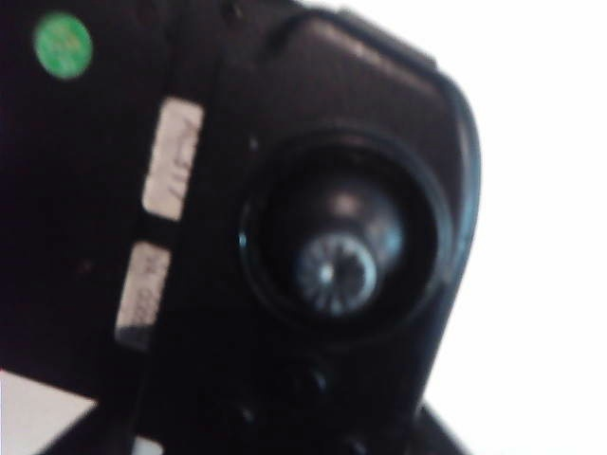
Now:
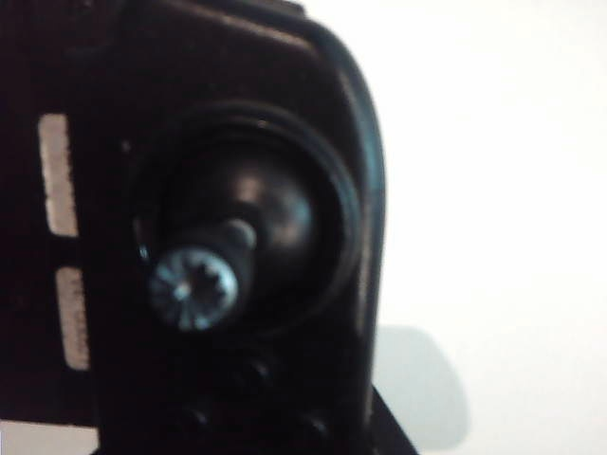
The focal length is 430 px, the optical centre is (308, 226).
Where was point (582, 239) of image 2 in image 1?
out of view
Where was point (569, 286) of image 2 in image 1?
out of view
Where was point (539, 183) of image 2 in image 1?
out of view
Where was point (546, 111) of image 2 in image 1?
out of view
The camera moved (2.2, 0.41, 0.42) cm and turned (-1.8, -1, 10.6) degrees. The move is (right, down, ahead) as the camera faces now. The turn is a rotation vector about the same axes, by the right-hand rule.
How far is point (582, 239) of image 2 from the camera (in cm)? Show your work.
Match in image 1: out of view, so can't triangulate
Depth ≈ 9.3 cm
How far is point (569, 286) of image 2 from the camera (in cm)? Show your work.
Match in image 1: out of view, so can't triangulate
Depth ≈ 9.7 cm
